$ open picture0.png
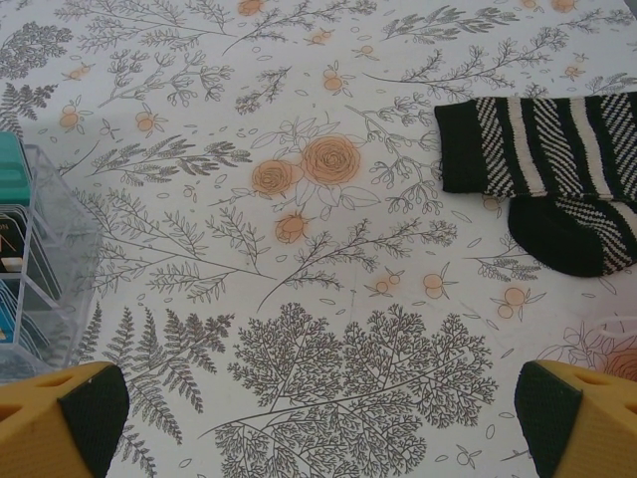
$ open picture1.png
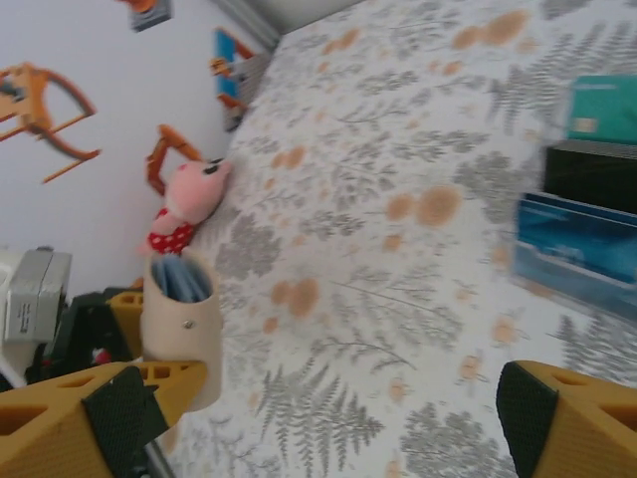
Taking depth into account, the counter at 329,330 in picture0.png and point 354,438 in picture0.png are 5.8 centimetres apart.
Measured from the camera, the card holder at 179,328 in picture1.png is 24.7 centimetres away.
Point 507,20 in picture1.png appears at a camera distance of 38.5 centimetres.
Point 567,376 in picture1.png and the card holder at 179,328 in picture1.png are 21.9 centimetres apart.
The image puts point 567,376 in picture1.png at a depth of 8.1 centimetres.
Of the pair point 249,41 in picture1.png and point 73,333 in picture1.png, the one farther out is point 249,41 in picture1.png.
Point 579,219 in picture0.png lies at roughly 23.8 centimetres from the camera.
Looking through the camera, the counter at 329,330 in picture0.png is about 22.5 centimetres away.
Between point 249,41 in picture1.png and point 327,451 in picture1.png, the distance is 78.8 centimetres.
